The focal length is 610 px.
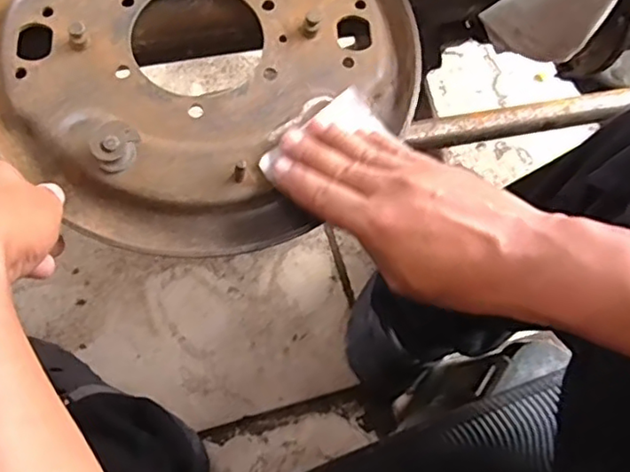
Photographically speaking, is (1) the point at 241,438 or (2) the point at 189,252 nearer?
(2) the point at 189,252

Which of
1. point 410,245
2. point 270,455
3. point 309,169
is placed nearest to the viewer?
point 410,245

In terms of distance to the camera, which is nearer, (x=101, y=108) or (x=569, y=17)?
(x=101, y=108)

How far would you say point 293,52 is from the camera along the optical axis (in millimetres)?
413

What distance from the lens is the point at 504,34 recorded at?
443 millimetres

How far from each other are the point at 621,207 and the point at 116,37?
328mm

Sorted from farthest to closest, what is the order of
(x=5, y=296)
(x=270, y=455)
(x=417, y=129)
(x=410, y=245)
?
(x=270, y=455) > (x=417, y=129) > (x=410, y=245) > (x=5, y=296)

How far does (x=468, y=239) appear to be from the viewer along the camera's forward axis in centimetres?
31.6

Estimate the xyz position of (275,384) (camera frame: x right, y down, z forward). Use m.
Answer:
(-0.047, 0.169, 0.707)

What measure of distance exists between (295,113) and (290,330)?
37.8 cm

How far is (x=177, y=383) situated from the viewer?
2.248ft

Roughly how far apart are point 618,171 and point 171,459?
0.41 m

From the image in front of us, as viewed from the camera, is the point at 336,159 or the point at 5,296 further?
the point at 336,159

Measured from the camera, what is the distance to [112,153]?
351 millimetres

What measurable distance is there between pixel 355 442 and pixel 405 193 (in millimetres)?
452

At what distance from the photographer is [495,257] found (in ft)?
1.02

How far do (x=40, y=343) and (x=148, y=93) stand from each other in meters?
0.41

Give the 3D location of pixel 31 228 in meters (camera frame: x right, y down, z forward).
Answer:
(-0.133, -0.003, 0.274)

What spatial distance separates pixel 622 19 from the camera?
19.08 inches

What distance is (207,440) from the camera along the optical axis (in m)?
0.68

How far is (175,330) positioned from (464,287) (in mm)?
461

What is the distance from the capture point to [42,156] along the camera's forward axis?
37.2 cm

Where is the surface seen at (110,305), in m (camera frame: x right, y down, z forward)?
(-0.240, 0.082, 0.698)
